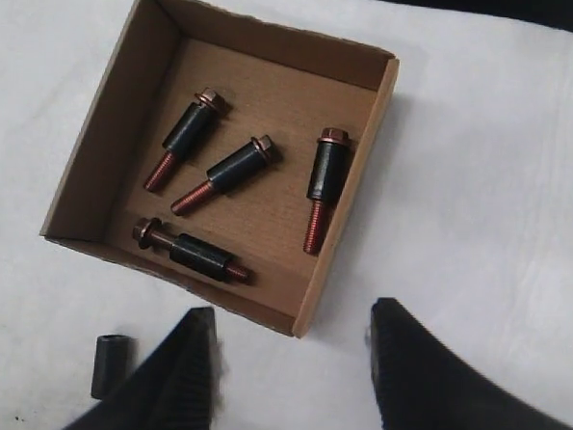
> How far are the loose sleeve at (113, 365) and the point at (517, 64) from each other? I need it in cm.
29.8 cm
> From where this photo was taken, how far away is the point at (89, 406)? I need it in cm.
29.5 cm
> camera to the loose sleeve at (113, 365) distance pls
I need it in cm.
28.4 cm
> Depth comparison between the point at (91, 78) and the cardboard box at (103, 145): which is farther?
the point at (91, 78)
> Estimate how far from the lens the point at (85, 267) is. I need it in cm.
30.3 cm
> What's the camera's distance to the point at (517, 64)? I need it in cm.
28.0 cm
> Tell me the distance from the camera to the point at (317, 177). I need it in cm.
27.2 cm
